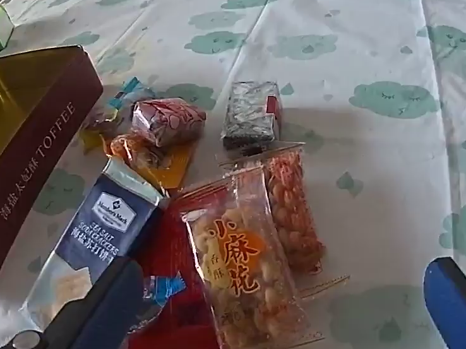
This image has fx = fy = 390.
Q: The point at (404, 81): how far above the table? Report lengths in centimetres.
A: Roughly 0.0 cm
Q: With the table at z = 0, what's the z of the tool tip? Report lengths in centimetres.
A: Roughly 8.1 cm
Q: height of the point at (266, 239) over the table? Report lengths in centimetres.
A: Roughly 3.5 cm
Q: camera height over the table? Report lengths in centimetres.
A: Roughly 20.0 cm
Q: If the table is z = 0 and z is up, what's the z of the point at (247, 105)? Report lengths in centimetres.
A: Roughly 2.7 cm
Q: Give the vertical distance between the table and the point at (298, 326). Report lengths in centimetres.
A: Roughly 2.3 cm
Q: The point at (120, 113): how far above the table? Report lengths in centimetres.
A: Roughly 3.2 cm
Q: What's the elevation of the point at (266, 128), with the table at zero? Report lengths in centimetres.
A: Roughly 2.5 cm
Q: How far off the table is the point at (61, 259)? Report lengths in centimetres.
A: Roughly 2.6 cm
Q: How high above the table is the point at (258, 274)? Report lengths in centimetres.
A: Roughly 3.1 cm
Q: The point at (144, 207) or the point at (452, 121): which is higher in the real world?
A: The point at (144, 207)
